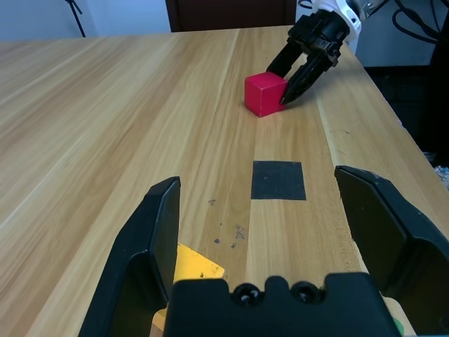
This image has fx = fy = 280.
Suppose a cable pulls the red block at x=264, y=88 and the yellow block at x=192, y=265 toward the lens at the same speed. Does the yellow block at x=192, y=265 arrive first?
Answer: yes
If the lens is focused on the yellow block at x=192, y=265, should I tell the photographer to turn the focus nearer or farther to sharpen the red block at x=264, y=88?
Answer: farther
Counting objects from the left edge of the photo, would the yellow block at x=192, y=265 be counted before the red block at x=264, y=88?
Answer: yes
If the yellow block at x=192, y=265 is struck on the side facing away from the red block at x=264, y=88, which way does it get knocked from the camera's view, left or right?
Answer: right
